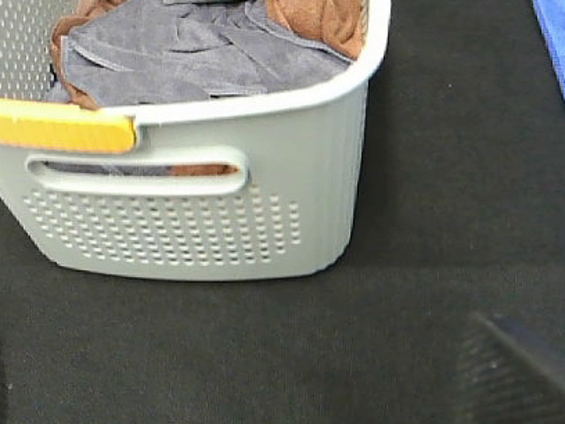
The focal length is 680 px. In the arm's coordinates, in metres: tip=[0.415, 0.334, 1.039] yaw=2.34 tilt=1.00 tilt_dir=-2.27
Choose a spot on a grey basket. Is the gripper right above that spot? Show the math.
Grey basket: at (208, 218)
Spot straight below the gripper: below the image
Offset right in the image ≈ -0.042 m
Offset up in the image ≈ 0.175 m
Image right, in the arm's axes = (cos(yaw), sin(yaw)) = (cos(2.34), sin(2.34)) = (-0.696, 0.718)
Image up, in the arm's axes = (-sin(yaw), cos(yaw)) = (-0.718, -0.696)
Move = offset right · image right + offset up · image up = -0.042 · (-0.696, 0.718) + 0.175 · (-0.718, -0.696) = (-0.096, -0.152) m
New position = tip + move = (0.415, 0.334) + (-0.096, -0.152) = (0.319, 0.182) m
Distance to move = √((-0.096)² + (-0.152)²) = 0.180 m
Lined up (within 0.02 m)? 0.180 ≥ 0.02, so no
